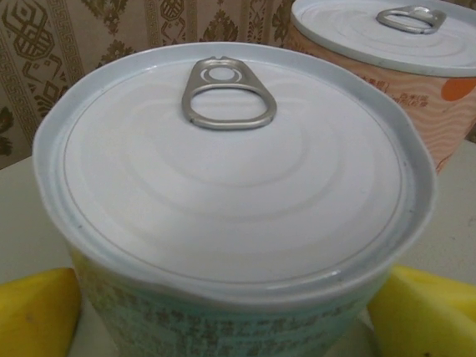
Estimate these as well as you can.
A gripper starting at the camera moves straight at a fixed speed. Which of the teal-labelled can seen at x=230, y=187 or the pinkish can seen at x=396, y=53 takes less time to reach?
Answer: the teal-labelled can
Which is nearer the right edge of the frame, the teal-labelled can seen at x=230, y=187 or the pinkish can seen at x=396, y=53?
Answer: the pinkish can
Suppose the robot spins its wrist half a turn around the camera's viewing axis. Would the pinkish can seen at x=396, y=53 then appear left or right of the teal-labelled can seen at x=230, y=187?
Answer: left
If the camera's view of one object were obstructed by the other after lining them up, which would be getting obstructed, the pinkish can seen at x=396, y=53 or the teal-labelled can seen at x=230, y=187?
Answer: the pinkish can
